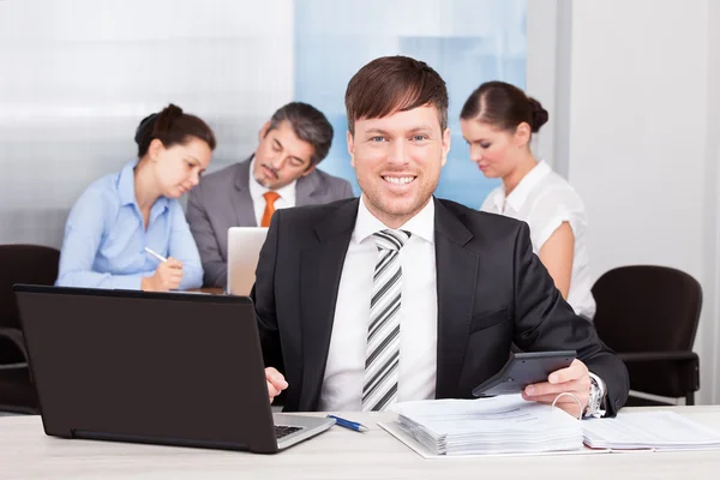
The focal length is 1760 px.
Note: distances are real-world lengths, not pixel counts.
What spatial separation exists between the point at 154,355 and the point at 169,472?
0.76ft

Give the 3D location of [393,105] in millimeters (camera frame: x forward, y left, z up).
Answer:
(3986, -75, 307)

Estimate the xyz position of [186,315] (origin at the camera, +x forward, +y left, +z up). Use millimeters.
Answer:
(2954, 292, -126)

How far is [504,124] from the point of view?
7286mm

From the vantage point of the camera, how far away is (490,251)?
409 centimetres

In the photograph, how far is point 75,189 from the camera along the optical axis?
877 cm

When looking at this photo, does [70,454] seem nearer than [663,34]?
Yes

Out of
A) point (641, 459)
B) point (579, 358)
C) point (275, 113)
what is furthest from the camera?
point (275, 113)

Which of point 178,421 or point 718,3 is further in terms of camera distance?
point 718,3

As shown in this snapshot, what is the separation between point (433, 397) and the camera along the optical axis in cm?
400

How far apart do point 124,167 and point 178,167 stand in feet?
2.35

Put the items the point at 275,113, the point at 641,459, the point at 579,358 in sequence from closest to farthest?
the point at 641,459 < the point at 579,358 < the point at 275,113

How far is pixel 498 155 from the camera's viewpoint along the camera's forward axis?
7.29 m

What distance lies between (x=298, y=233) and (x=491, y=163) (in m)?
3.21

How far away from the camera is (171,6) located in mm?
8805

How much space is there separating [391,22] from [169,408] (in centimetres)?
623

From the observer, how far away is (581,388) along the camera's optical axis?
349 cm

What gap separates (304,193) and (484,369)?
178 inches

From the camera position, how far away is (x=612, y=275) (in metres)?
7.29

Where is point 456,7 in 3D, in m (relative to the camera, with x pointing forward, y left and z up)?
(9.17, -0.50, 1.21)

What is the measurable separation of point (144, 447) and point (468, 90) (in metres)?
6.30

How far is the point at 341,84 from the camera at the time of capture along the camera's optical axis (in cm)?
913

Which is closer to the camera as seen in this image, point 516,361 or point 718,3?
point 516,361
